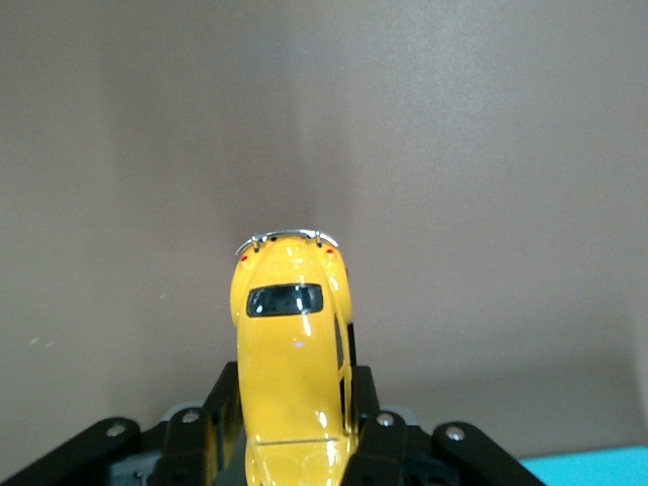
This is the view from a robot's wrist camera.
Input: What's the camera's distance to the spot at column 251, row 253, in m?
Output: About 0.148 m.
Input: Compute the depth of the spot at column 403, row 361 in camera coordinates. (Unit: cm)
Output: About 24.1 cm.
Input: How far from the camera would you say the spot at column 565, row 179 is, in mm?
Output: About 226 mm.
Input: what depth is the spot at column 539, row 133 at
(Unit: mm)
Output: About 225 mm.
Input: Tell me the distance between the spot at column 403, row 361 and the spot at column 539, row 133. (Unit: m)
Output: About 0.157 m.
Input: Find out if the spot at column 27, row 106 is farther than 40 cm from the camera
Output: No.
